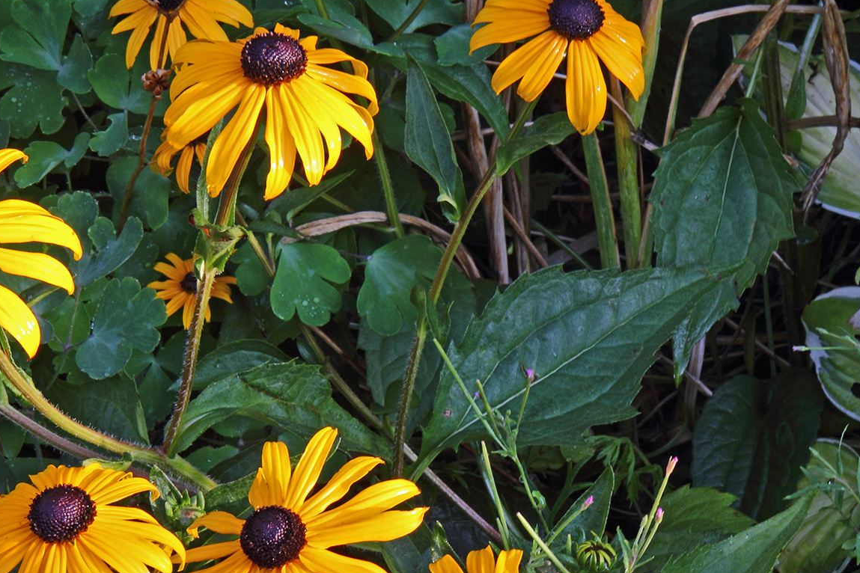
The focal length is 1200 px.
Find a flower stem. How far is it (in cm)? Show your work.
Pixel: (602, 203)
Endpoints: (590, 133), (611, 267)
Size in the image = √((611 - 590)² + (267 - 133)²) = 136 px
Real size ≈ 4.7 cm
Depth = focal length × real size / size in the image = 1200 × 4.7 / 136 = 41.5 cm
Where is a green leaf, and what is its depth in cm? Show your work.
Pixel: (561, 351)
Endpoints: (427, 426), (708, 274)
Size in the image = √((708 - 427)² + (426 - 274)²) = 319 px
Real size ≈ 9.6 cm
Depth = focal length × real size / size in the image = 1200 × 9.6 / 319 = 36.1 cm
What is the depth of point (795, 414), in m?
0.430
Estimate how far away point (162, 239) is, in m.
0.436
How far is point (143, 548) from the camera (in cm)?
29.2
